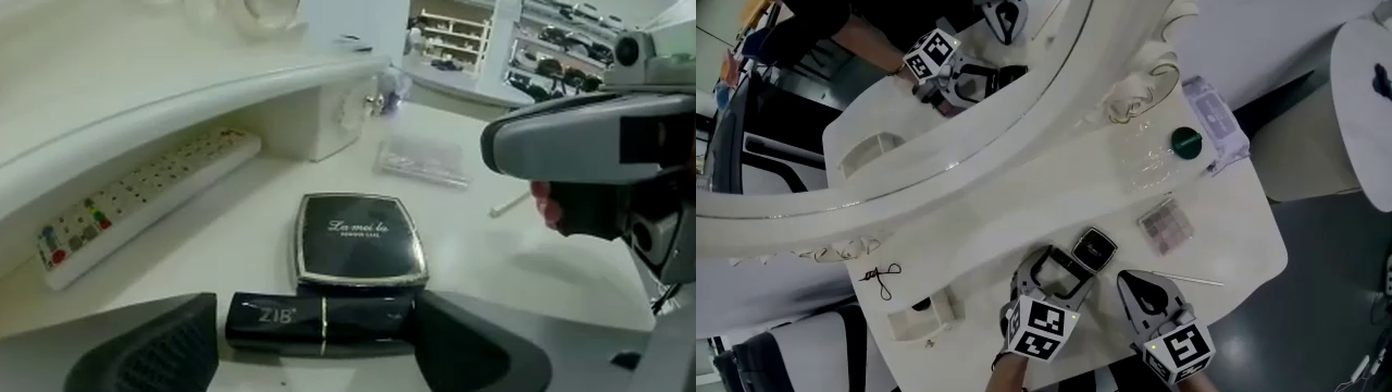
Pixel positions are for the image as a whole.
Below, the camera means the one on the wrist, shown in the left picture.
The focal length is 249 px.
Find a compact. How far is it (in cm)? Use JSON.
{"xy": [361, 241], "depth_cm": 12.5}
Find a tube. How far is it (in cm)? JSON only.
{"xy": [320, 320], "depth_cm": 9.6}
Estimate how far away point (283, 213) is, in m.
0.168
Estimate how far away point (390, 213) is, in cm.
14.4
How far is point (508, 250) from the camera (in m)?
0.144
